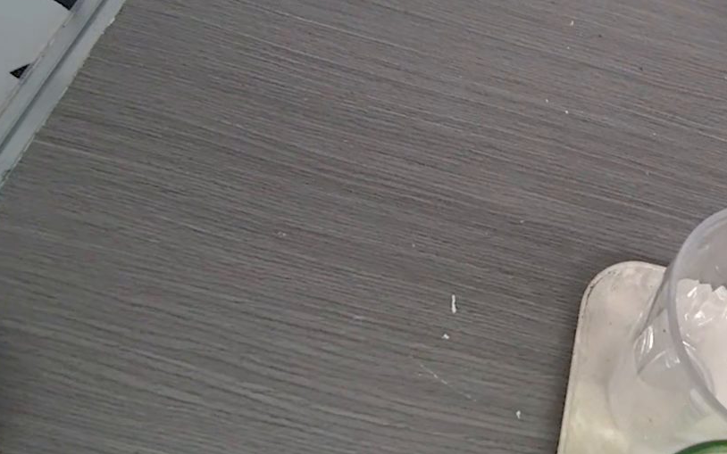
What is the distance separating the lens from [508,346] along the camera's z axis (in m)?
0.315

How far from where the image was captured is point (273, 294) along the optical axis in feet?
1.129

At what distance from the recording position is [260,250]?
355mm

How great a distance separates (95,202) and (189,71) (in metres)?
0.088

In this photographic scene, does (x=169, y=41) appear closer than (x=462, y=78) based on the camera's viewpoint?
No

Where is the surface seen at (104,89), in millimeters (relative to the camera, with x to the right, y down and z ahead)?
(-136, -72, 407)

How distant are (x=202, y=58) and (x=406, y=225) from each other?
6.28 inches

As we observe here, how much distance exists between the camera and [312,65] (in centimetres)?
40.3

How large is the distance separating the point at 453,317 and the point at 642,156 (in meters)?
0.158

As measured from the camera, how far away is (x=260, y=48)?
1.352 ft

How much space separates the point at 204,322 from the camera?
343mm

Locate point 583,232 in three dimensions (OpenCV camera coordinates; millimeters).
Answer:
(129, 2, 337)

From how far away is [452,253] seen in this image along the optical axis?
1.118ft

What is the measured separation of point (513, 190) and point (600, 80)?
10.4 cm

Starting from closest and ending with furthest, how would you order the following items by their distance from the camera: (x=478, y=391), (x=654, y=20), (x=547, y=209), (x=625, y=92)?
(x=478, y=391) < (x=547, y=209) < (x=625, y=92) < (x=654, y=20)

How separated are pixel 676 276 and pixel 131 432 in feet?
0.854

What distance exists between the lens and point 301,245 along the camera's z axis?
0.354 metres

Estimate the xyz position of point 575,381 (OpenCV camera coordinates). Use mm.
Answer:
(111, 77, 299)

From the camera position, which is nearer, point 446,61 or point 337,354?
point 337,354

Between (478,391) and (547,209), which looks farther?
(547,209)

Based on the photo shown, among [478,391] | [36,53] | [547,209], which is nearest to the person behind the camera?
[478,391]

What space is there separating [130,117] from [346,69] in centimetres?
12.0

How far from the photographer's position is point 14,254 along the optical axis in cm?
37.0
